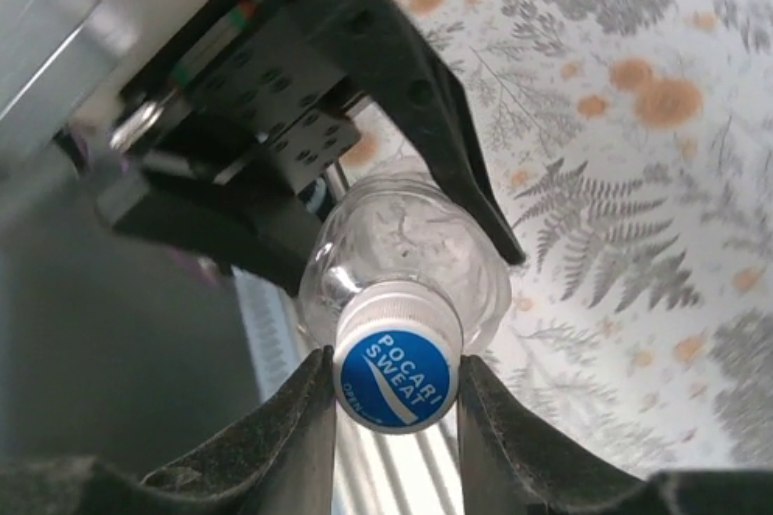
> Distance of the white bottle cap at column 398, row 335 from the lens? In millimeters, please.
135 mm
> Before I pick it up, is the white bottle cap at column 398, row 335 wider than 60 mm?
No
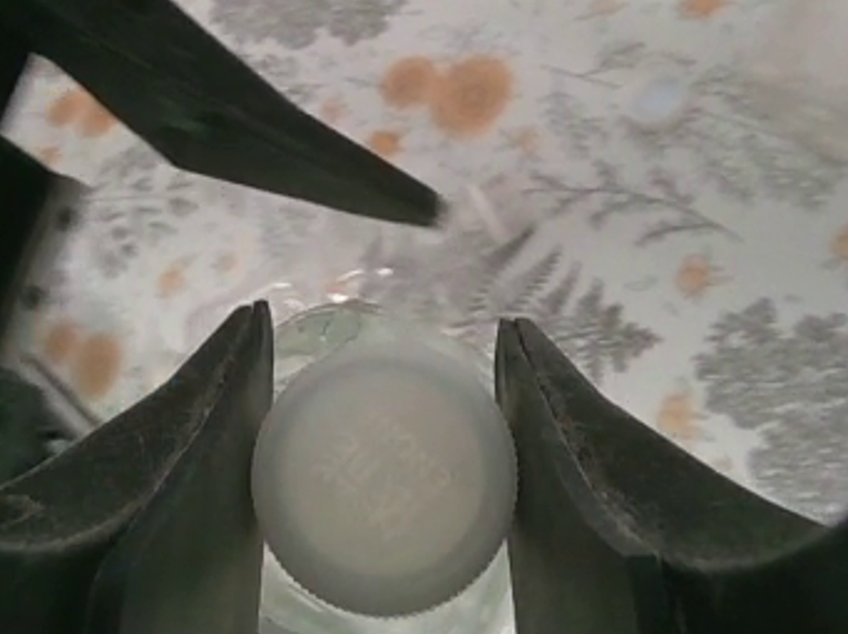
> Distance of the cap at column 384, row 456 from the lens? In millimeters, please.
115 mm
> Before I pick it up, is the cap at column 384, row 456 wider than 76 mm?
No
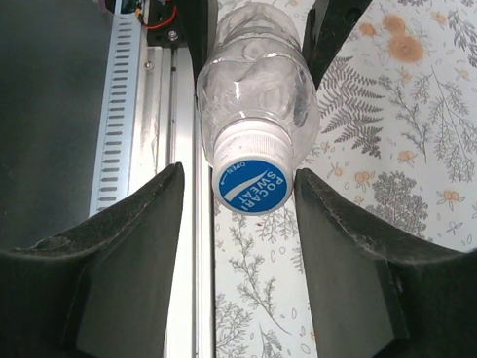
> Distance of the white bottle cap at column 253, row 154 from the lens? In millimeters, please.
134 mm
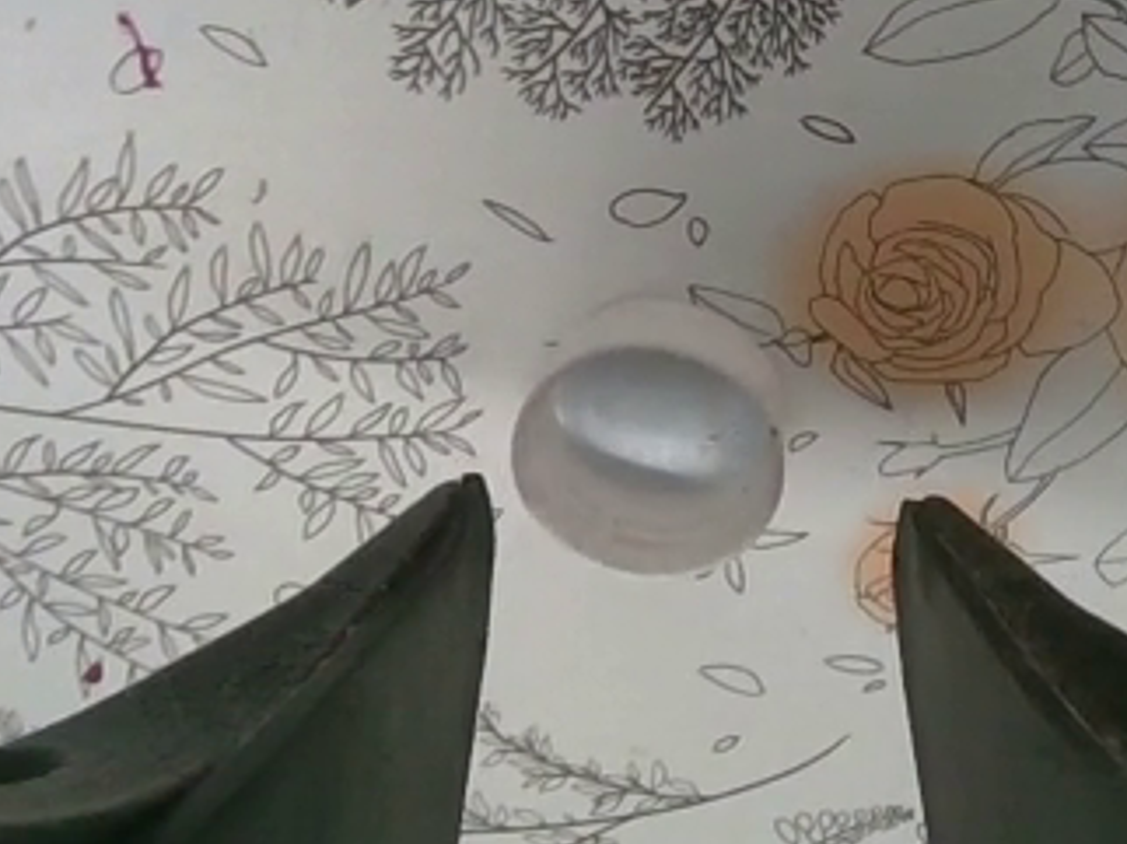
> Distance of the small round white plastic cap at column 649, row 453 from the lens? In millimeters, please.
166 mm
